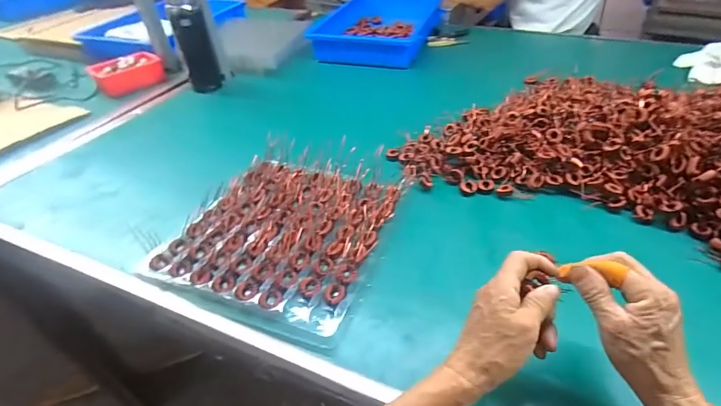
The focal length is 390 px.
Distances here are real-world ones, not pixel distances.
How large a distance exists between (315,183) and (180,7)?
0.57m

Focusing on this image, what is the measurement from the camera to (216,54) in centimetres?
102.9

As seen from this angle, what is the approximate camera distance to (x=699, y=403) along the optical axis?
0.28 m

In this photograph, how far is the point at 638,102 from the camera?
60.0 cm

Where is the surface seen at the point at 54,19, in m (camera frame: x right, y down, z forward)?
(-1.120, -0.673, 1.549)

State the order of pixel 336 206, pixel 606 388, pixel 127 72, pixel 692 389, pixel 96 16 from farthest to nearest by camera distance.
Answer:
pixel 96 16
pixel 127 72
pixel 336 206
pixel 606 388
pixel 692 389

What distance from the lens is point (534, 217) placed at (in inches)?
22.78

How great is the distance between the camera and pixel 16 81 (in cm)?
110.1

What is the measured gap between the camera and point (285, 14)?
1543 mm

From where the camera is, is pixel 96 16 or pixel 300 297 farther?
pixel 96 16

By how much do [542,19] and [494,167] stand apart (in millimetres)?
840

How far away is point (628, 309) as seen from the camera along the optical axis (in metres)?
0.31

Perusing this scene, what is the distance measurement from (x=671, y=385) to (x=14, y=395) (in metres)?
1.49

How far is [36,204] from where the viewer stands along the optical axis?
68.7 centimetres

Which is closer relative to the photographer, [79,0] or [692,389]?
[692,389]

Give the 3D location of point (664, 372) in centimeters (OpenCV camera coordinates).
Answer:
(23.5, 13.1, 28.5)

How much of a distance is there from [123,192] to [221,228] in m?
0.29

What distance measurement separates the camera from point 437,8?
1.18m

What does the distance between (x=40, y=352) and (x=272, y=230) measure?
3.340 feet

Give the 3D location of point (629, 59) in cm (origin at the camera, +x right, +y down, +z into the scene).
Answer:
(73.1, -38.8, 103.6)

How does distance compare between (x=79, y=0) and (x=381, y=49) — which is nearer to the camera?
(x=381, y=49)

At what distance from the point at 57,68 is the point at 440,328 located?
1.31 metres

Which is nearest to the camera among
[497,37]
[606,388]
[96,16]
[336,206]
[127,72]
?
[606,388]
